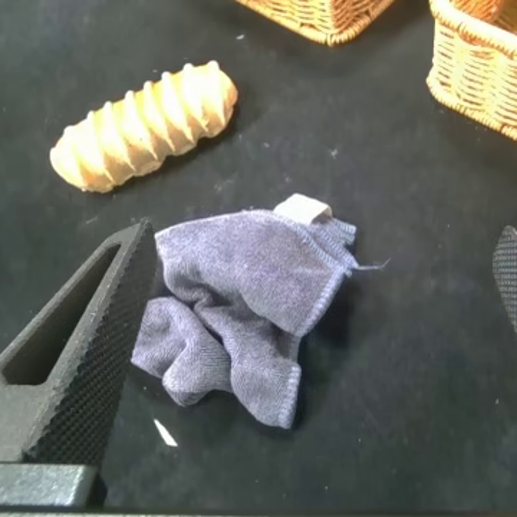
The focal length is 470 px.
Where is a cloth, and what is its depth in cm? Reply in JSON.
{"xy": [236, 309], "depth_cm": 25.3}
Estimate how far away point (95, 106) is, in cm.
40.7
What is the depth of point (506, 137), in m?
0.293
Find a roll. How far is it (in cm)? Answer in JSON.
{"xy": [142, 125], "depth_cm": 33.3}
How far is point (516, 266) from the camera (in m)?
0.116
